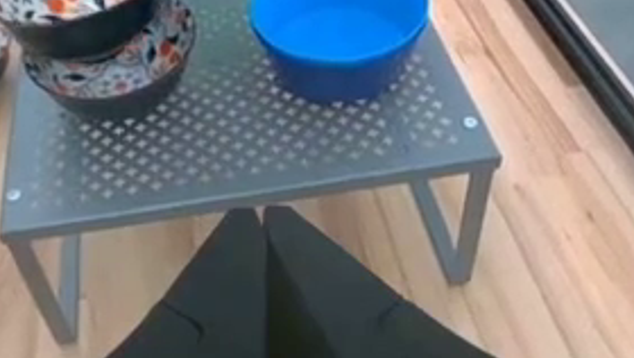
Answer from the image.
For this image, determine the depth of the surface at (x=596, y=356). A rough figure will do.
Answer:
57 cm.
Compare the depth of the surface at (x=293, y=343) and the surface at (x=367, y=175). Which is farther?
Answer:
The surface at (x=367, y=175).
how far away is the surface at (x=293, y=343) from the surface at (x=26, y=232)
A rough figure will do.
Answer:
41 cm.
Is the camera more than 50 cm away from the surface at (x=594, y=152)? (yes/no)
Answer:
Yes.
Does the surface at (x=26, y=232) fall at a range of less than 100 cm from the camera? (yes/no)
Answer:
Yes.
